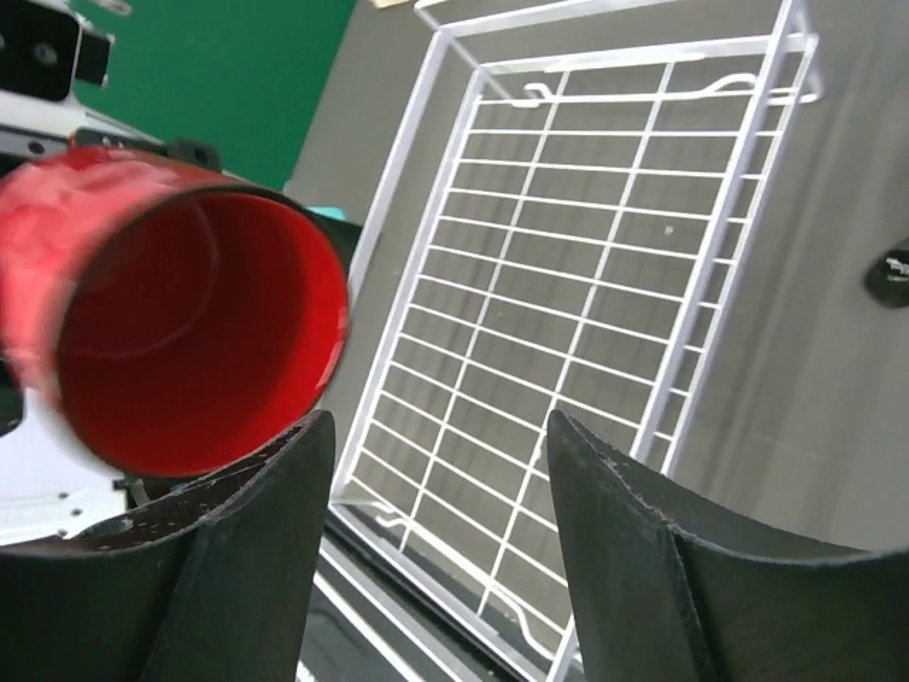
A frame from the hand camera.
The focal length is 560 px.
Would pulling the red cup at 175,294 toward the grid at 591,216 mean dragging it to the left in the image? no
In a sideways sweep starting at the far left edge of the camera view, does the gripper line up with the grid at 591,216 after or before its current spot? after
If I tell someone to run a cable straight from the camera to one object, which needs less cable, the grid at 591,216 or the red cup at 175,294? the red cup
Starting at the middle of the photo, does the path to the red cup at 175,294 head away from or towards the right border? away from
